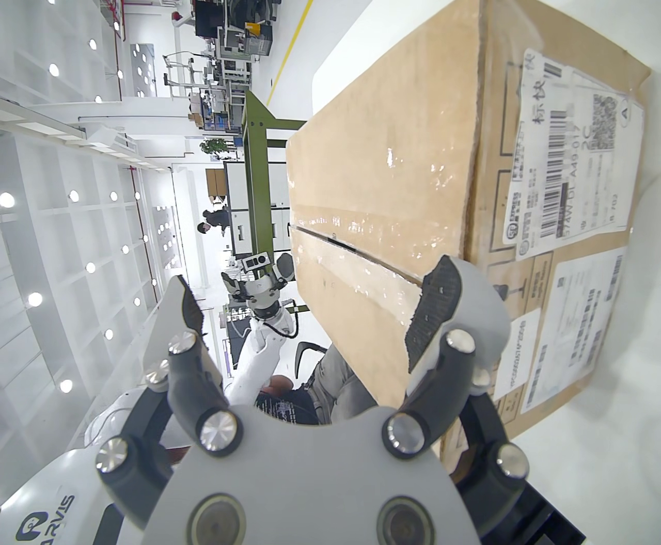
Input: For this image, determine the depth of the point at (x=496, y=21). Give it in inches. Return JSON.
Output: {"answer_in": 2.8}
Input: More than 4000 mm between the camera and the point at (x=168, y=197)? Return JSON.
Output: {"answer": true}
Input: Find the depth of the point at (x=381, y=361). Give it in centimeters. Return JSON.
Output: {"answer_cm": 17.5}
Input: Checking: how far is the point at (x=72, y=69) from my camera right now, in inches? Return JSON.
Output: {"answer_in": 150.4}
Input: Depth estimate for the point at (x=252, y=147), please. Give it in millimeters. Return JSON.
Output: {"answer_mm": 709}
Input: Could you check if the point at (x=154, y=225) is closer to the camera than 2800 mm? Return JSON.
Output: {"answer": false}
